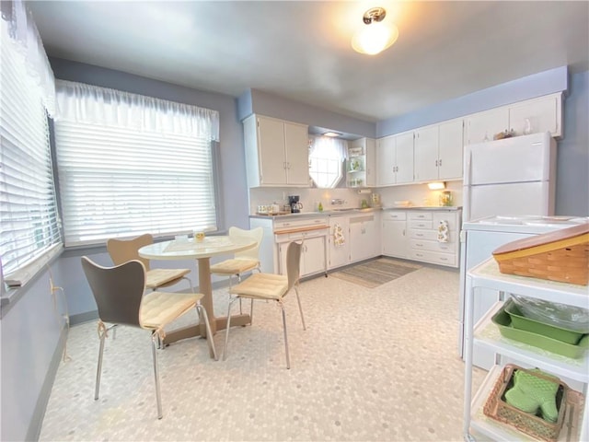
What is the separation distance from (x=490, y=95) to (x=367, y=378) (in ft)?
12.2

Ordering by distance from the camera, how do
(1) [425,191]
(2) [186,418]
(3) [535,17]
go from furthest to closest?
(1) [425,191]
(3) [535,17]
(2) [186,418]

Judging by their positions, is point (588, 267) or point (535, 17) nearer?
point (588, 267)

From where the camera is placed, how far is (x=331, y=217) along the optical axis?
3689mm

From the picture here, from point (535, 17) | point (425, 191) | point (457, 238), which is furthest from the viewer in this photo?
point (425, 191)

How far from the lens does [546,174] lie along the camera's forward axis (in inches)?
99.7

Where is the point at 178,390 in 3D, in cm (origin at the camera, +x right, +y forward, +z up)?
(-68, 146, -100)

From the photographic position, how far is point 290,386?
1.46m

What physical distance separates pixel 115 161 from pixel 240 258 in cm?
161

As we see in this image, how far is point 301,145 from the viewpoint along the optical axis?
11.8ft

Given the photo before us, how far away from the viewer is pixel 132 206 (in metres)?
2.65

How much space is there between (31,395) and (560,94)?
5.03 meters

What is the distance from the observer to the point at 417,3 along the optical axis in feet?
5.70

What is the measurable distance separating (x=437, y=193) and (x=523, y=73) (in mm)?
1817

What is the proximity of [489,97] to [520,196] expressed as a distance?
1443 mm

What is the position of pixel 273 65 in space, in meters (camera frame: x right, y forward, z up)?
(-0.21, 2.51, 1.56)

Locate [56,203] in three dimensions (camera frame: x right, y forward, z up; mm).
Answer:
(-2156, 2254, 154)

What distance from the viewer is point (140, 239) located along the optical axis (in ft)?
7.36

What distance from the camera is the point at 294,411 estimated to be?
129 centimetres

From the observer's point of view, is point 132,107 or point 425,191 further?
point 425,191

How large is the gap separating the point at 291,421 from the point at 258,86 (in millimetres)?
3149

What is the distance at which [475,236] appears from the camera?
1515mm

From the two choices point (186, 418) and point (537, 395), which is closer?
point (537, 395)
